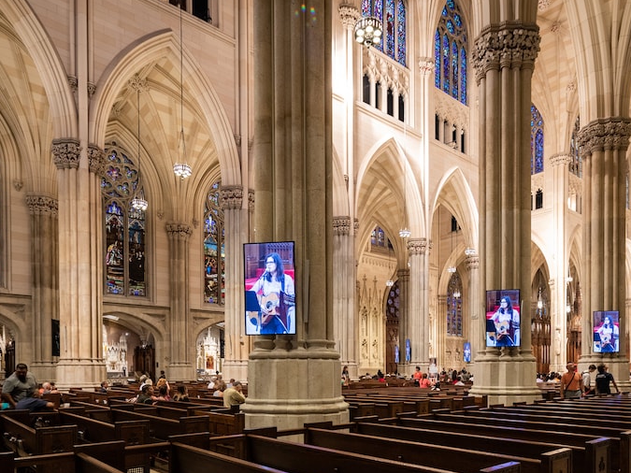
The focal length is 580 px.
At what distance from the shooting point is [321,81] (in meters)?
8.65

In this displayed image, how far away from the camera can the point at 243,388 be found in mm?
17217

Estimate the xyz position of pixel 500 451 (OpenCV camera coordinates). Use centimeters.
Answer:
(168, 195, 511)

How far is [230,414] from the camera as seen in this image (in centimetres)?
900

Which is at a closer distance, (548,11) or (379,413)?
(379,413)

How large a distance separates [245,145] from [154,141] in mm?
8819

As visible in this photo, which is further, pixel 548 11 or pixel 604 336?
pixel 548 11

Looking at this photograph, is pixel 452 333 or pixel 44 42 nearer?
pixel 44 42

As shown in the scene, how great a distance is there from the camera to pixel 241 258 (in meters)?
20.7

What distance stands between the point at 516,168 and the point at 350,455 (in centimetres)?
968

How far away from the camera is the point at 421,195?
2844 cm

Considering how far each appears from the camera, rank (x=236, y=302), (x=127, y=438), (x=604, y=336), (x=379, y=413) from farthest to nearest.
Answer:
(x=236, y=302) → (x=604, y=336) → (x=379, y=413) → (x=127, y=438)

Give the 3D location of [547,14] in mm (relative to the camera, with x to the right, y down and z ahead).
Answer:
(12621, -12080, 30862)

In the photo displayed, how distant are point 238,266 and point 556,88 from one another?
22754mm

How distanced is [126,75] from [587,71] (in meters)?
14.8

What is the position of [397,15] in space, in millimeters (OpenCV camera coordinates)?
(4047, -10796, 28266)

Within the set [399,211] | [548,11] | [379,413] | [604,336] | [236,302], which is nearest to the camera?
[379,413]

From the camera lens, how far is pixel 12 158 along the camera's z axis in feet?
84.8

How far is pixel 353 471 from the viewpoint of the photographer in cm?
413

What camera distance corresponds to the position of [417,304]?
27871 mm

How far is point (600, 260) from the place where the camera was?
16569mm

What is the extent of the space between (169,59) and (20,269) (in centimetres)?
1120

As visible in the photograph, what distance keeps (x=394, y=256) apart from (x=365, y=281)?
12.0ft
